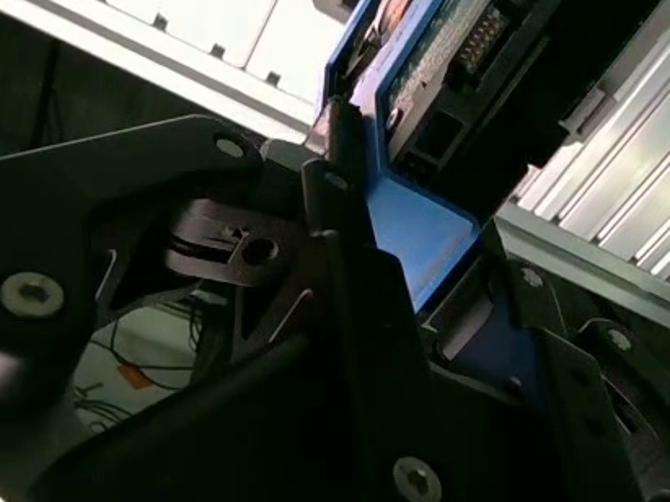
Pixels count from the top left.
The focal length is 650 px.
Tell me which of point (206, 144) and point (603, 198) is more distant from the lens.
Point (603, 198).
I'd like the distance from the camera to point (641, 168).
46.0 cm.
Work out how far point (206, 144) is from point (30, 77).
132.4 cm.
